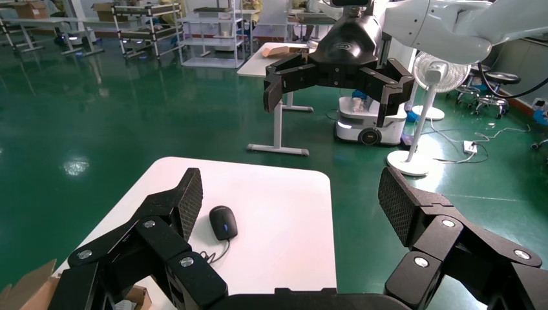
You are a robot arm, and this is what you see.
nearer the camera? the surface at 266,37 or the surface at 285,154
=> surface at 285,154
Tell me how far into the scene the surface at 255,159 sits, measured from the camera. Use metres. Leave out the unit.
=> 2.05
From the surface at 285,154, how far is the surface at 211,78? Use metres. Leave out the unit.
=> 1.90
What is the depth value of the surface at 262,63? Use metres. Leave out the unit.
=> 1.99
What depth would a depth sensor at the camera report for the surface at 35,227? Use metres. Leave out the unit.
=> 1.50
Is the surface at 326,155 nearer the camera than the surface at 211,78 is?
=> yes
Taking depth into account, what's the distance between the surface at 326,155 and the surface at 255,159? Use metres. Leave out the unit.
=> 0.53
